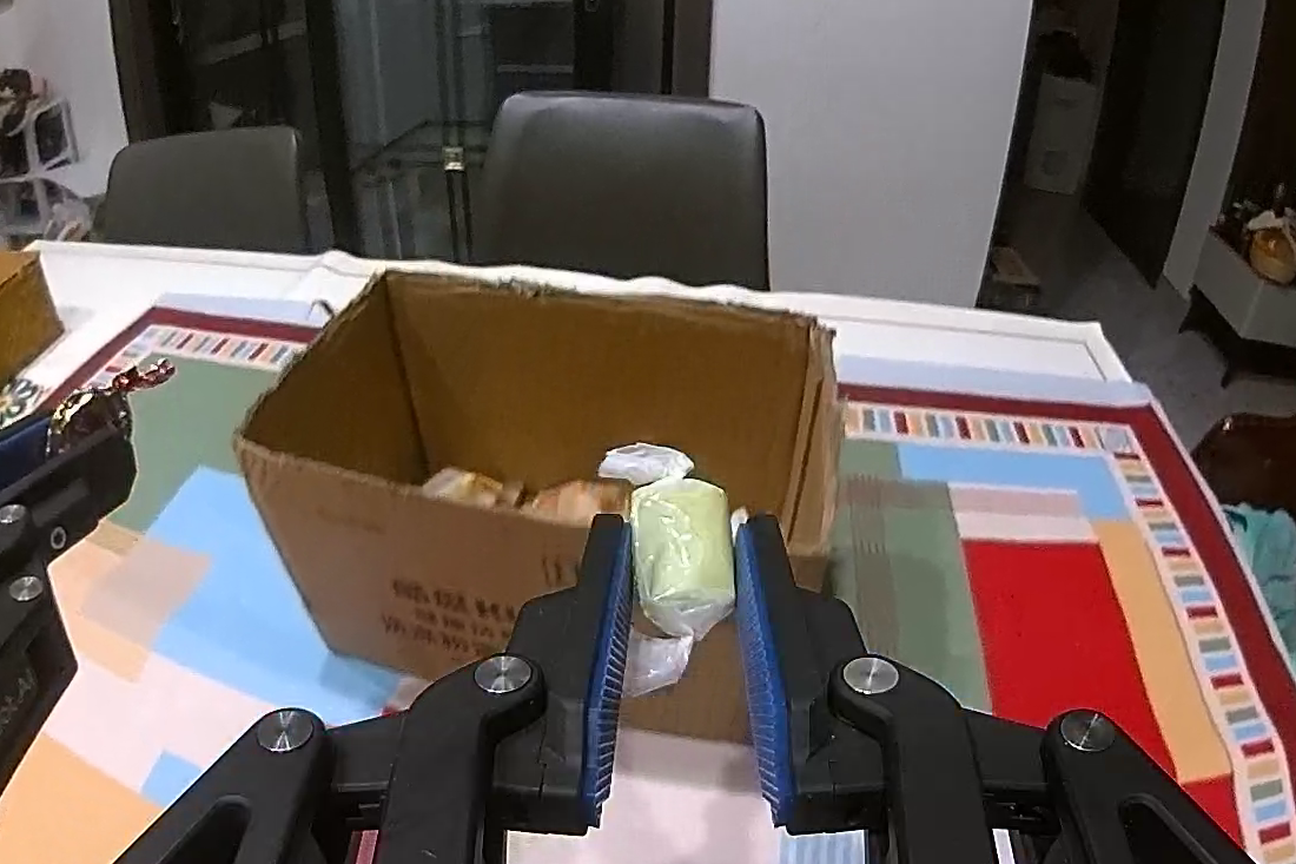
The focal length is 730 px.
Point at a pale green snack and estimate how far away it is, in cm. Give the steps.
Location: (681, 568)
Opposite edges: (677, 480), (689, 637)
Span in pixels = √((689 - 677)² + (637 - 480)²) = 157 px
Physical span ≈ 2.7 cm
Depth = focal length × physical span / span in pixels = 730 × 2.7 / 157 = 12.6 cm
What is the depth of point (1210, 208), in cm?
198.0
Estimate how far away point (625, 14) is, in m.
1.331
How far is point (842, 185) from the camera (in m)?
1.354
